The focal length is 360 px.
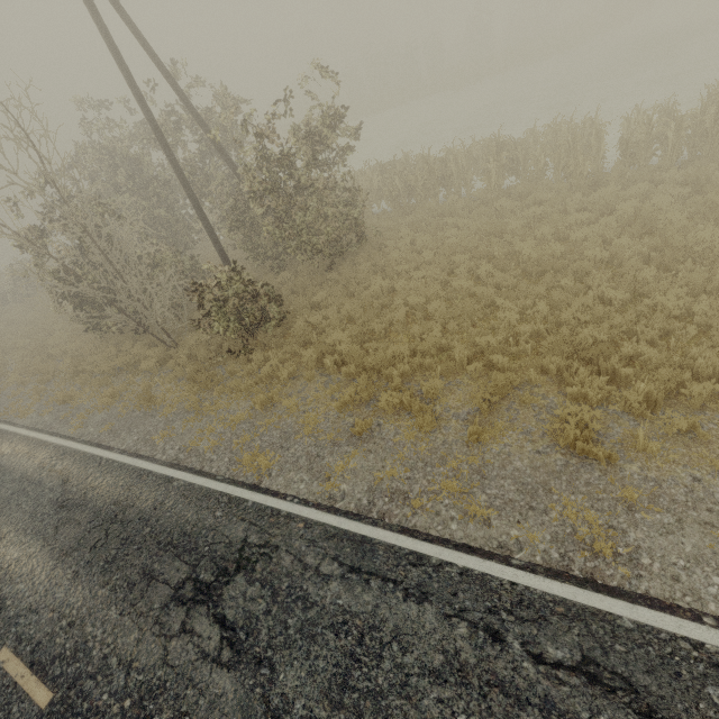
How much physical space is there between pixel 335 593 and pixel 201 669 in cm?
207

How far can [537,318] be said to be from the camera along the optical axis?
843cm

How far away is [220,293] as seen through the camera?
35.6 feet

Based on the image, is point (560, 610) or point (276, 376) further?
point (276, 376)

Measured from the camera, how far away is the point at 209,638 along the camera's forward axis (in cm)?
527

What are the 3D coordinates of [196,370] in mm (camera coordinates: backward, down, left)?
(-10602, 315, 4820)

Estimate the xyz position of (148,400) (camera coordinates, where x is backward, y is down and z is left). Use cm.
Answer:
(-1070, 122, 627)

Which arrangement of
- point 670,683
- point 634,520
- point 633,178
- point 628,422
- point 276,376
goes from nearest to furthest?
point 670,683 → point 634,520 → point 628,422 → point 276,376 → point 633,178

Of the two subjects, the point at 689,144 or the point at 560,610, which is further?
the point at 689,144

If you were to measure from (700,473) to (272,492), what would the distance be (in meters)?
6.88

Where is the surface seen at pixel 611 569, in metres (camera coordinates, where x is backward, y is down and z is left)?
(-4.60, 2.68, -3.23)

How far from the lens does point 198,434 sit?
361 inches

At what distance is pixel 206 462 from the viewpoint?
830 centimetres

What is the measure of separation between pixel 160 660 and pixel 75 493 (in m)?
5.28

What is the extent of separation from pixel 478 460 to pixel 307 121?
1181cm

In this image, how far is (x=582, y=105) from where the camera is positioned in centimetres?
2011

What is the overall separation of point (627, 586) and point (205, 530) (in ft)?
21.7

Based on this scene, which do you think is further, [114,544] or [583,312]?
[583,312]

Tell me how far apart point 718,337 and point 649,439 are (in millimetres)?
2608

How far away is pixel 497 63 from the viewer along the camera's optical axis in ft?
112

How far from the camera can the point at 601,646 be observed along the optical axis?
4.00 m

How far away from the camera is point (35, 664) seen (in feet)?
19.0

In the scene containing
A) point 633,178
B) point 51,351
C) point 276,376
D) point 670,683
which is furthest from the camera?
point 51,351
